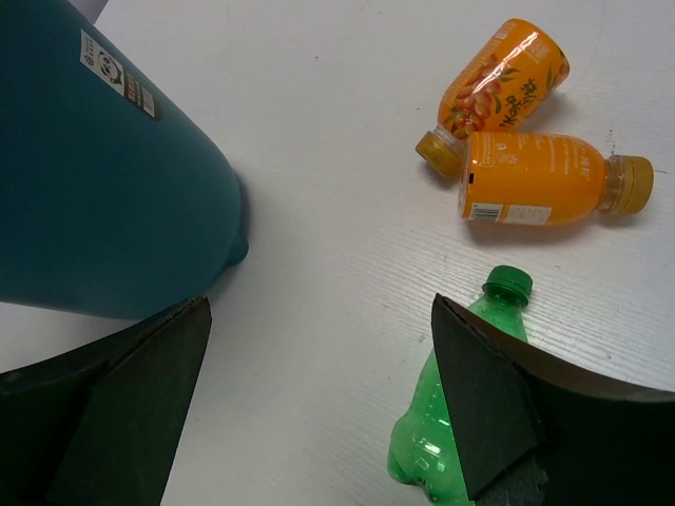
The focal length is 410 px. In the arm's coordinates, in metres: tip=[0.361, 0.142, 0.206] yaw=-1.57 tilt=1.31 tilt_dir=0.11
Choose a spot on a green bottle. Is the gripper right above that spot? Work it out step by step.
Green bottle: at (423, 459)
Where the gripper would land: (417, 366)
Error right in the picture: about 0.005 m
Error up in the picture: about -0.057 m
Picture right, in the arm's axes = (cos(yaw), sin(yaw)) = (cos(-1.57), sin(-1.57)) = (0.001, -1.000)
Picture up, in the arm's axes = (-sin(yaw), cos(yaw)) = (1.000, 0.001)
Move = error right * picture right + error up * picture up = 0.005 * (0.001, -1.000) + (-0.057) * (1.000, 0.001) = (-0.057, -0.005) m
Target = tip + move = (0.361, 0.142) + (-0.057, -0.005) = (0.304, 0.137) m
Length of the move = sqrt((-0.057)^2 + (-0.005)^2) = 0.057 m
Lined up (within 0.02 m)? 0.057 >= 0.02, so no
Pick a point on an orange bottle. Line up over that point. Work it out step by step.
Orange bottle: at (521, 65)
Where the gripper would land: (417, 366)
Error right in the picture: about 0.099 m
Error up in the picture: about 0.198 m
Picture right, in the arm's axes = (cos(yaw), sin(yaw)) = (cos(-1.57), sin(-1.57)) = (0.001, -1.000)
Picture up, in the arm's axes = (-sin(yaw), cos(yaw)) = (1.000, 0.001)
Move = error right * picture right + error up * picture up = 0.099 * (0.001, -1.000) + 0.198 * (1.000, 0.001) = (0.198, -0.099) m
Target = tip + move = (0.361, 0.142) + (0.198, -0.099) = (0.559, 0.043) m
Length of the move = sqrt(0.198^2 + (-0.099)^2) = 0.221 m
Lined up before the move (within 0.02 m)? 0.221 >= 0.02, so no
